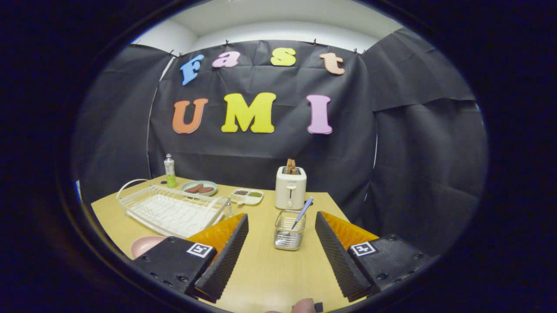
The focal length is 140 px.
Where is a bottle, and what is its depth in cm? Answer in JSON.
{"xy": [169, 162], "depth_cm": 57.8}
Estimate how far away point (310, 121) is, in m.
0.850
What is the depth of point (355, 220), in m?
0.937
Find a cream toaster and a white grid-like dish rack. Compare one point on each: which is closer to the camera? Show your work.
Cream toaster: at (289, 187), depth ≈ 52.2 cm
White grid-like dish rack: at (176, 212), depth ≈ 37.7 cm
Comparison: 37.7 < 52.2
Closer: white grid-like dish rack
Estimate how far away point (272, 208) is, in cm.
55.7
